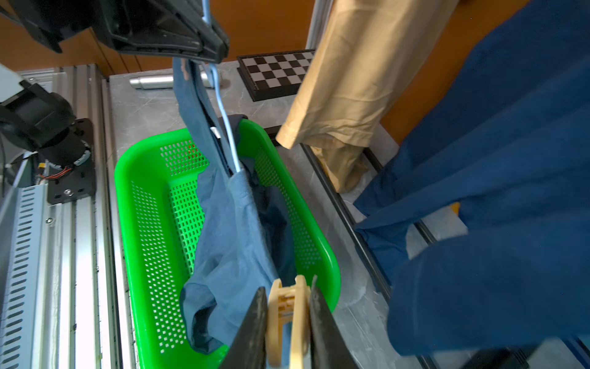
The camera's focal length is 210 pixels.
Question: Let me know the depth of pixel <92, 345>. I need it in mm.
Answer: Roughly 303mm.

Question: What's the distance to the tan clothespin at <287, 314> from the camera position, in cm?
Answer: Roughly 9.0cm from the viewpoint.

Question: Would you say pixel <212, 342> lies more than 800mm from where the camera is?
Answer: nope

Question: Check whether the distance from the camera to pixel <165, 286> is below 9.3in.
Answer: nope

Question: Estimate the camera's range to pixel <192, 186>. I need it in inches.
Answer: About 17.4in.

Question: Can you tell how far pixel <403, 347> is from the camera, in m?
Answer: About 0.141m.

